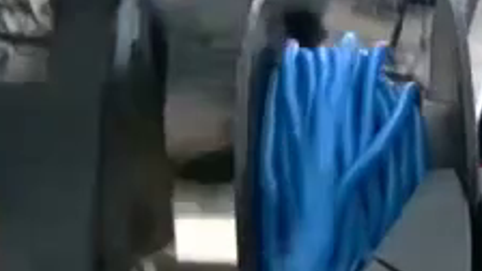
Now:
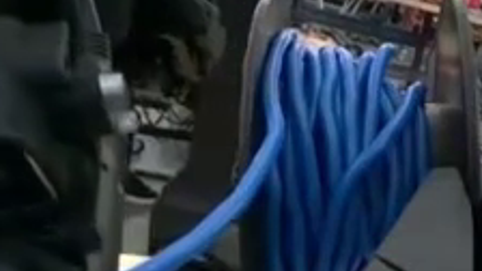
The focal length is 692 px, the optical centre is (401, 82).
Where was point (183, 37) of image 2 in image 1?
moved
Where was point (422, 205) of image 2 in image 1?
on the gripper
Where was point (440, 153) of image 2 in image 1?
on the gripper
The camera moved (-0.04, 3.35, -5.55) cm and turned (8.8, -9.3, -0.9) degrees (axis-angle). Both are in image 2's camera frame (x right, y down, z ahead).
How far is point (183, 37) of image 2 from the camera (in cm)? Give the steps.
Match in image 1: it moved, so can't triangulate
Estimated depth ≈ 30.8 cm
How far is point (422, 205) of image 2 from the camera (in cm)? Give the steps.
Match in image 1: it moves with the camera, so can't triangulate
Estimated depth ≈ 8.6 cm
